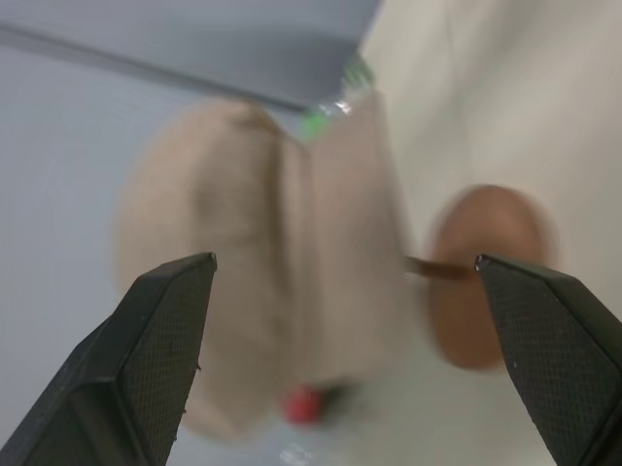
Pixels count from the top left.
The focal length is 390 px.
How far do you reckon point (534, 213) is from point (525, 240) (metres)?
0.019 metres
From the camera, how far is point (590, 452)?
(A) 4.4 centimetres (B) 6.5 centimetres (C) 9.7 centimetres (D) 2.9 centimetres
B
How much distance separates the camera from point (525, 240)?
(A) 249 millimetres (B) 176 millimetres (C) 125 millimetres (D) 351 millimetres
A
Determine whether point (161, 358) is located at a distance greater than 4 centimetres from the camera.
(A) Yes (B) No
A
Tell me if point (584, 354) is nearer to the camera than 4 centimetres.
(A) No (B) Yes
A
